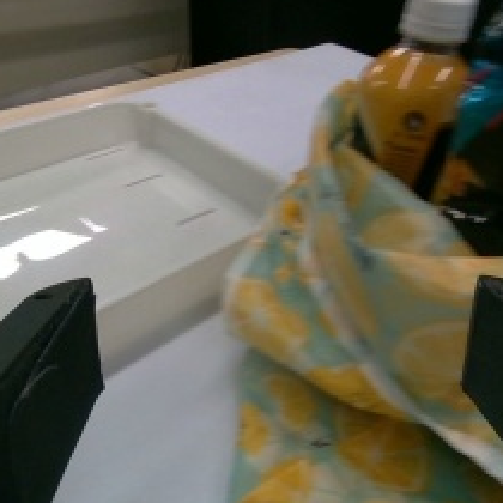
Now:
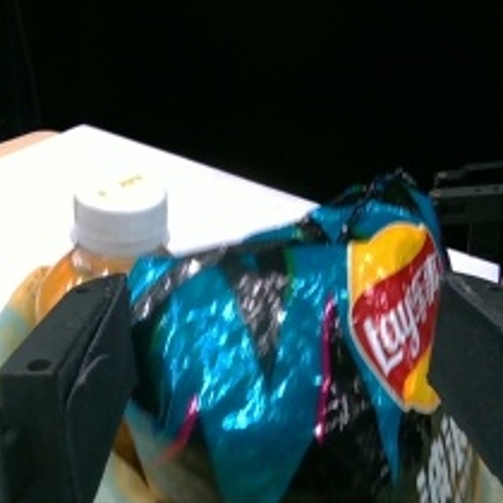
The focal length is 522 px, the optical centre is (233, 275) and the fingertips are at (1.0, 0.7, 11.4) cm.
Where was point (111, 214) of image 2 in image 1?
[440, 4]
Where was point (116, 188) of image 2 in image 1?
out of view
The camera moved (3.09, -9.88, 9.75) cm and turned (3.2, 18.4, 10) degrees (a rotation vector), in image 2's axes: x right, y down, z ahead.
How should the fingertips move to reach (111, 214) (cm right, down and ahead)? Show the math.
In image 1: (440, 4)
Lens distortion: small
Corrected for the turn = (440, 4) rotated by (-3.2, -18.4, -10) degrees = (218, 39)
Parallax in y = 39 - 214 = -175 px
Pixels from centre = 39 - 275 = -236 px
Depth = (focal length × move down - pixels from centre × move ahead) / parallax = (522 × (-9.88) - (-236) × 9.75) / (-175) = (-5157.36 - (-2301)) / (-175) = -2856.36 / (-175) = 16.3 cm
Right of the camera = (x - centre x) × depth / focal length = (111 - 233) × 16.3 / 522 = -3.8 cm
Down from the camera = (y - centre y) × depth / focal length = (214 - 275) × 16.3 / 522 = -1.9 cm
Offset = (right, down, depth) - fingertips = (-3.8, -1.9, 16.3) - (1.0, 0.7, 11.4) = (-4.8, -2.6, 4.9) cm
Is that point where the fingertips would close? no
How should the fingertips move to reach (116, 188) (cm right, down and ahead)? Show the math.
In image 1: out of view, so can't triangulate
Estimated depth ≈ 16.8 cm
Right of the camera = (x - centre x) × depth / focal length = (116 - 233) × 16.8 / 522 = -3.8 cm
Down from the camera = (y - centre y) × depth / focal length = (188 - 275) × 16.8 / 522 = -2.8 cm
Offset = (right, down, depth) - fingertips = (-3.8, -2.8, 16.8) - (1.0, 0.7, 11.4) = (-4.8, -3.5, 5.4) cm
Is that point where the fingertips would close? no
